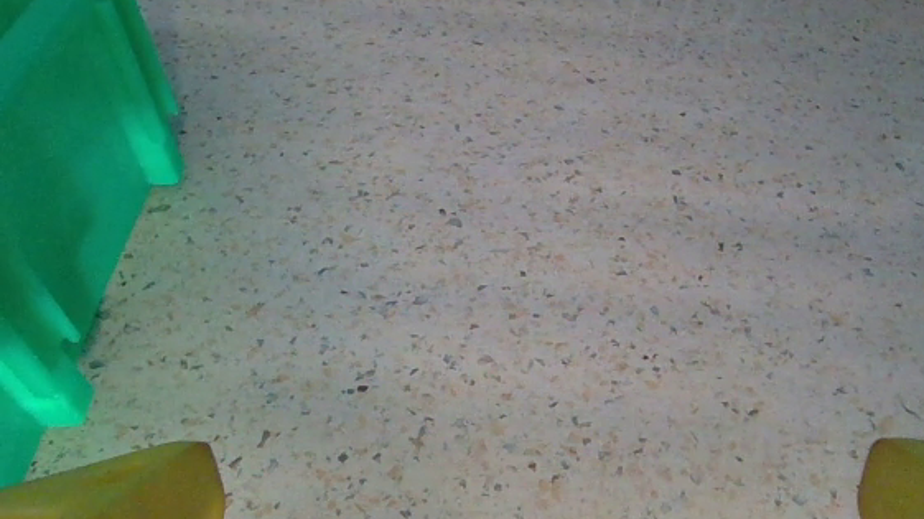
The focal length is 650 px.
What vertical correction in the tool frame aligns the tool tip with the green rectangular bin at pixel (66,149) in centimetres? Jog 1.9 centimetres up.
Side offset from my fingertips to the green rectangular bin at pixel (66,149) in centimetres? 12.1 centimetres to the left or so.
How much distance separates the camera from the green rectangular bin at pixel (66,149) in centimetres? It's 16.4 centimetres away.
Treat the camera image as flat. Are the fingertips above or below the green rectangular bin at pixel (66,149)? The fingertips appear below the green rectangular bin at pixel (66,149) in the camera image.
